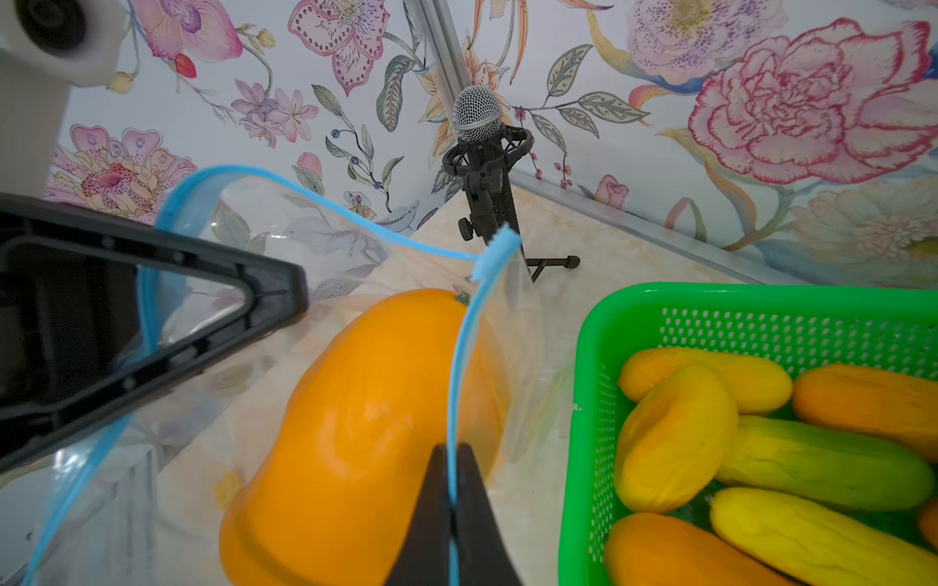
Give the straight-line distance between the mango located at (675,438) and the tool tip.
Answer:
About 21.2 cm from the mango located at (675,438).
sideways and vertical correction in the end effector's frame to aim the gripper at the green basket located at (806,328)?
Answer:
The gripper should go 26.3 cm to the right and 5.3 cm down.
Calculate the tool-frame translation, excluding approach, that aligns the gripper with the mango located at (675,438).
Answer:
To line the gripper up with the mango located at (675,438) in its own frame, it should move 15.3 cm to the right and 10.8 cm down.
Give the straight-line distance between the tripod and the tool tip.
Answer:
About 23.2 cm from the tripod.
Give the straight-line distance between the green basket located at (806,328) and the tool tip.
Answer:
About 30.6 cm from the green basket.
